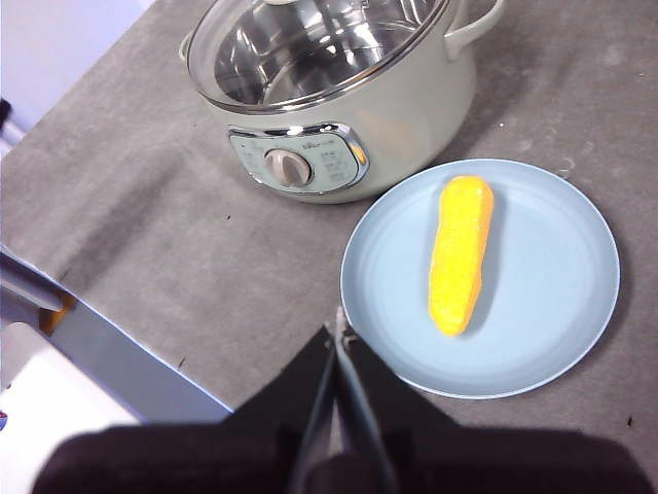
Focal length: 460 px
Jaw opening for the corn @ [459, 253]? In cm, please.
about 3.9 cm

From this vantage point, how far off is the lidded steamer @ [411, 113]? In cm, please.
about 36.4 cm

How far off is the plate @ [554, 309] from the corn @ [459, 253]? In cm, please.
about 7.6 cm

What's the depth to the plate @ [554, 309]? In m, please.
about 0.330 m

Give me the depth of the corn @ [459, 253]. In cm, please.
about 34.0 cm

